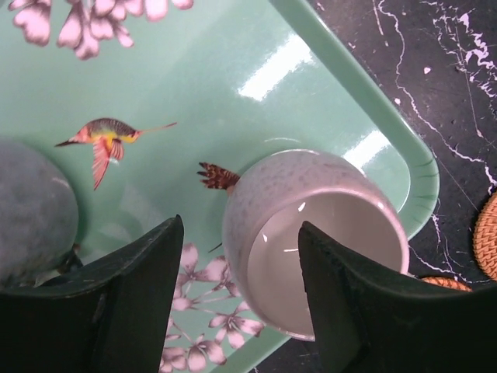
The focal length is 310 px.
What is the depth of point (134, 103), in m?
0.202
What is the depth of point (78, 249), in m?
0.226
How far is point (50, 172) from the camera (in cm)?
18.2
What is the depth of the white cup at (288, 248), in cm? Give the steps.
Real size ~ 7.9 cm
Edges: (237, 285), (376, 186)
Size in the image = sqrt((376 - 237)**2 + (285 - 186)**2) = 171 px
Depth = focal length * real size / size in the image = 310 * 7.9 / 171 = 14.3 cm
